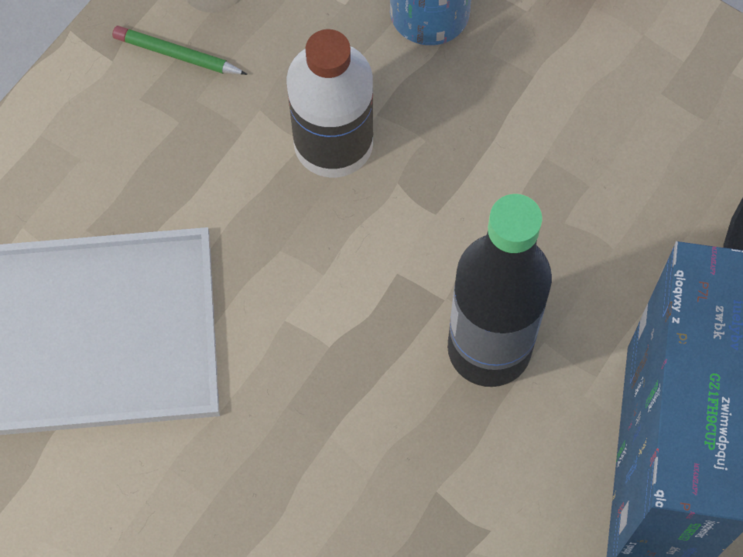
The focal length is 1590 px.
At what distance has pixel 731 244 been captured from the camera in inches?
43.66

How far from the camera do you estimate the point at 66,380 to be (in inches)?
43.87

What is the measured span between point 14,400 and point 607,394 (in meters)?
0.414

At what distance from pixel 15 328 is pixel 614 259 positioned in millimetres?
432

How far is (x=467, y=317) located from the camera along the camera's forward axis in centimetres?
100.8

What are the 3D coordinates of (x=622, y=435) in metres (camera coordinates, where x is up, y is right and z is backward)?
(-0.107, 0.170, -1.076)

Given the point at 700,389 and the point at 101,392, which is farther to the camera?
the point at 101,392

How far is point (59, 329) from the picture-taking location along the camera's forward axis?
1.128 metres

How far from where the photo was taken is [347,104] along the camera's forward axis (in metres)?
1.079

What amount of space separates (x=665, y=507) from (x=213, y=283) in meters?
0.400

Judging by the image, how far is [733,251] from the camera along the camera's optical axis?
0.936 m

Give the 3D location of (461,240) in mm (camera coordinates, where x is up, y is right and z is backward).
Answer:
(27, 66, -1154)

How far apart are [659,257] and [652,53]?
167mm

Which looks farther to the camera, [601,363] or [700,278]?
[601,363]

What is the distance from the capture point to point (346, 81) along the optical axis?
1.069m

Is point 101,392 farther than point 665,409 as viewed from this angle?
Yes

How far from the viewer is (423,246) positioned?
1153 mm

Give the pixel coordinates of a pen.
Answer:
(175, 51)
